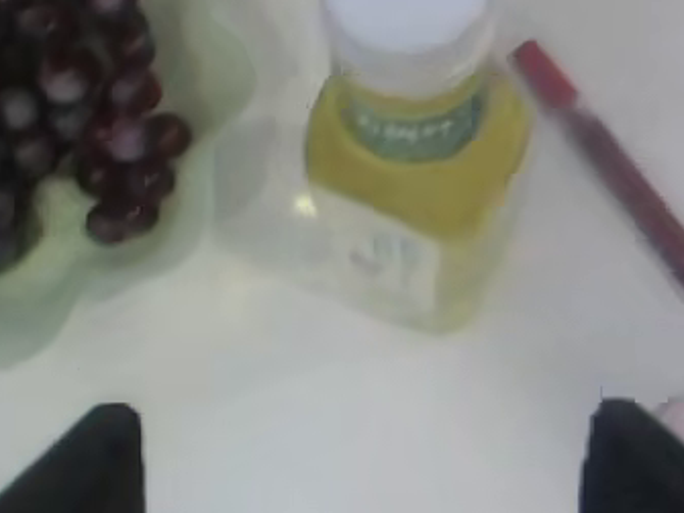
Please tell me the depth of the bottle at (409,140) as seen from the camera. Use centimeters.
approximately 25.6 centimetres
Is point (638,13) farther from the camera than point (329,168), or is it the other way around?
point (638,13)
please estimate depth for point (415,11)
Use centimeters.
approximately 22.2 centimetres
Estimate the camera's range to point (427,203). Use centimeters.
approximately 27.8 centimetres
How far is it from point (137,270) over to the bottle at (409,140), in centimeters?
approximately 19.3 centimetres
